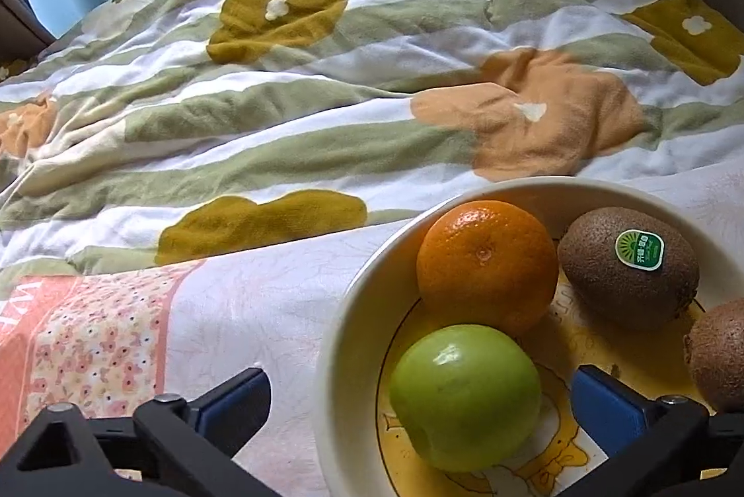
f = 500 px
<question>Would you mind estimating how wide the green apple is? Use a full sentence.</question>
<answer>The green apple has a width of 5.0 cm.</answer>
<question>Estimate, in the real 3D scene, the distance from the smaller kiwi seen at (634, 298) to the green apple seen at (466, 391). Use a full sentence.</question>
<answer>A string stretched from the smaller kiwi seen at (634, 298) to the green apple seen at (466, 391) would measure 8.4 cm.</answer>
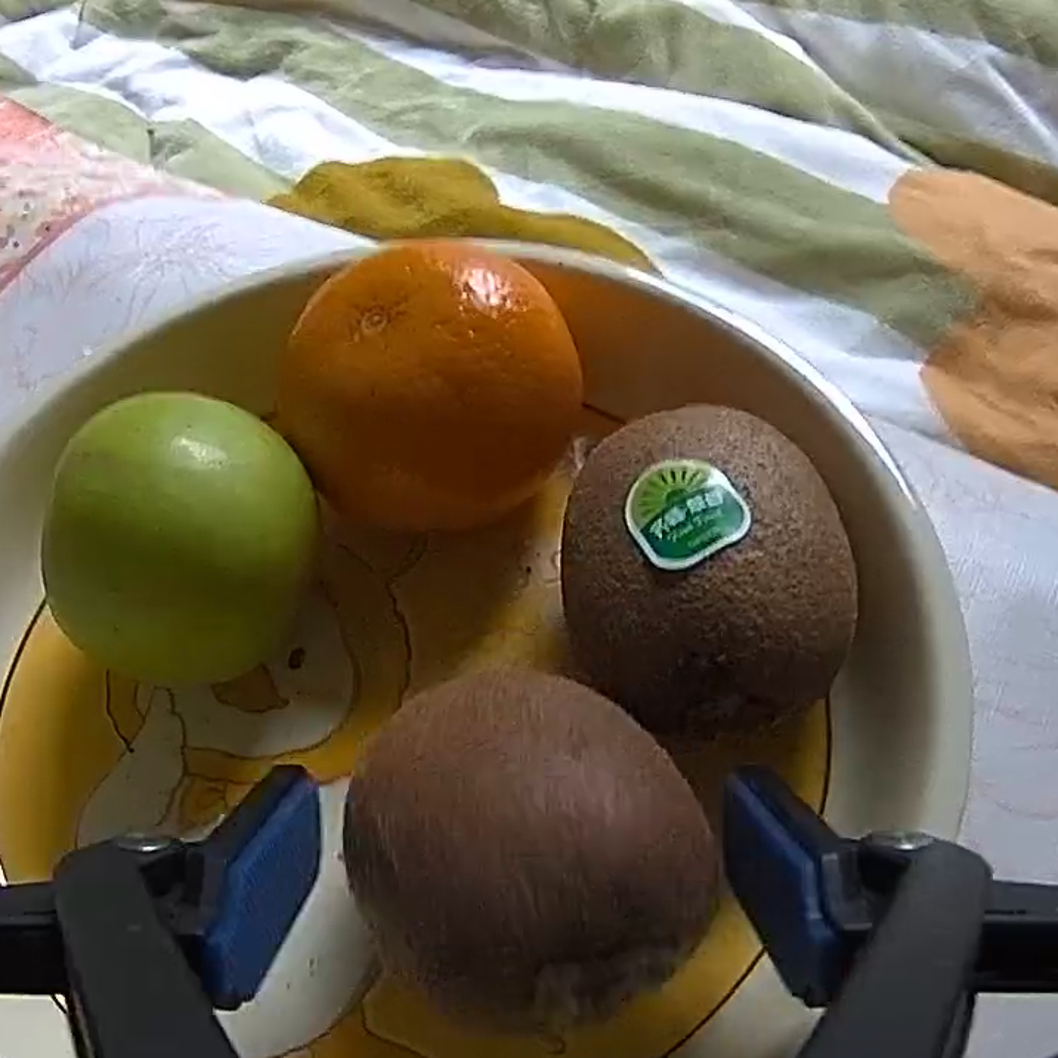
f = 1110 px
<question>Would you mind estimating how wide the green sticker is? Use a full sentence.</question>
<answer>The green sticker has a width of 1.8 cm.</answer>
<question>Estimate, in the real 3D scene, the distance from the fuzzy brown kiwi seen at (534, 857) to the green sticker seen at (681, 510). Use a full sentence.</question>
<answer>A string stretched from the fuzzy brown kiwi seen at (534, 857) to the green sticker seen at (681, 510) would measure 7.2 cm.</answer>
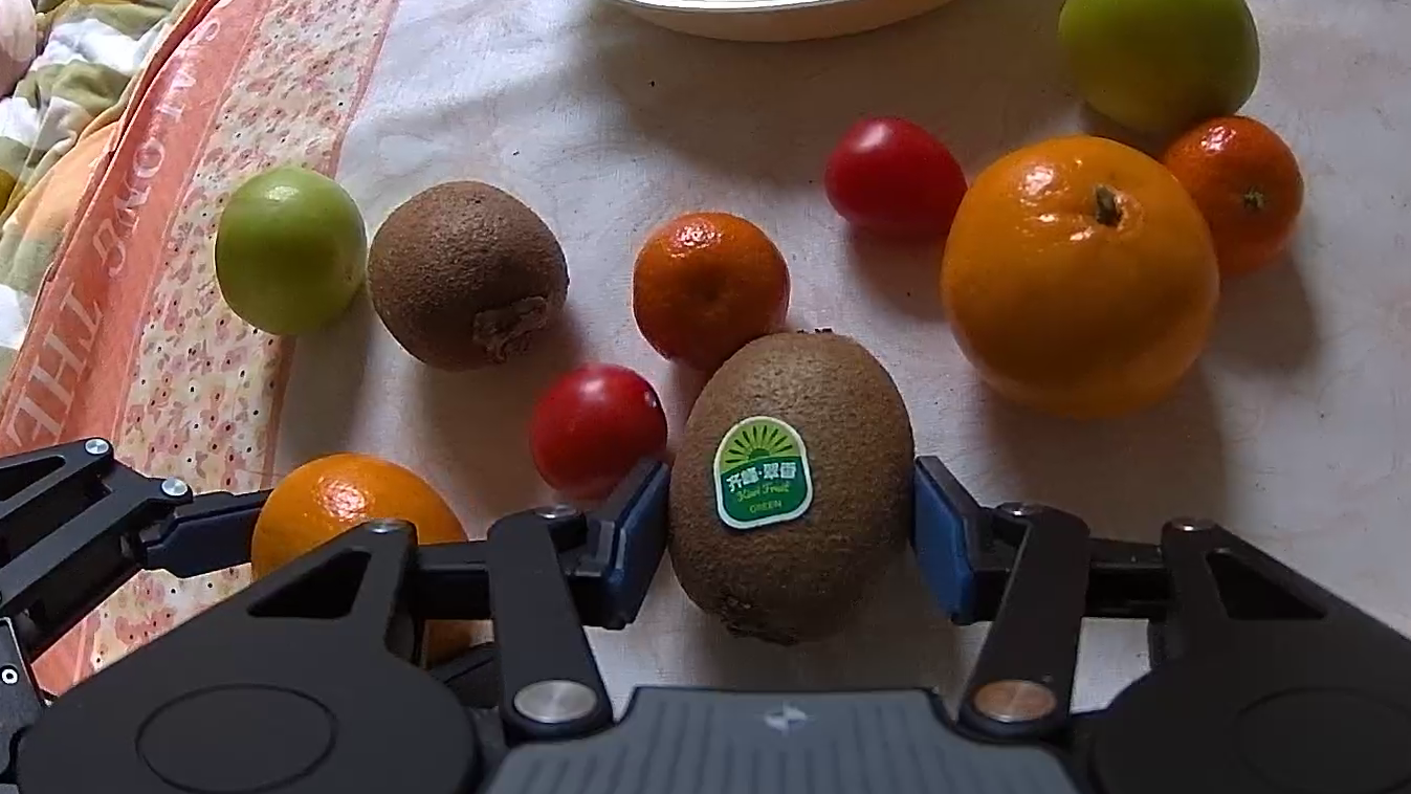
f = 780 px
<question>Estimate, in the real 3D scene, the distance from the small green fruit seen at (1158, 30) to the green sticker seen at (762, 476). Use a full sentence.</question>
<answer>A string stretched from the small green fruit seen at (1158, 30) to the green sticker seen at (762, 476) would measure 14.3 cm.</answer>
